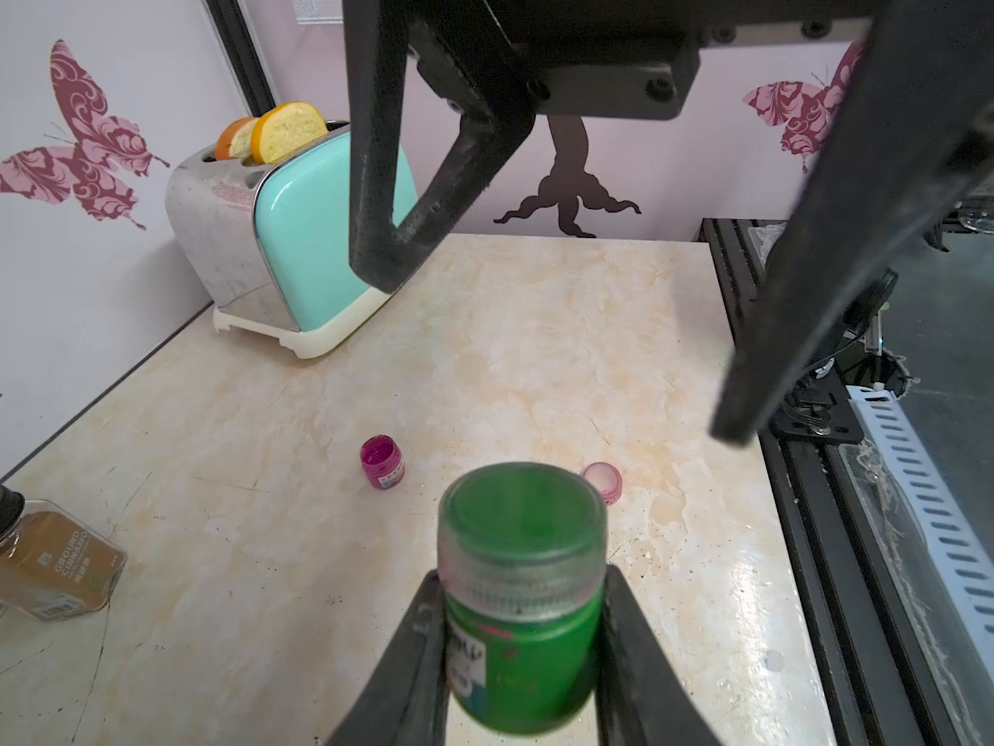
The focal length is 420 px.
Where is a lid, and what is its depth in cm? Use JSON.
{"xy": [521, 517], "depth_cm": 7.8}
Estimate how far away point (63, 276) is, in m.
0.474
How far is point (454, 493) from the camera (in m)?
0.084
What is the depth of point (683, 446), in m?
0.378
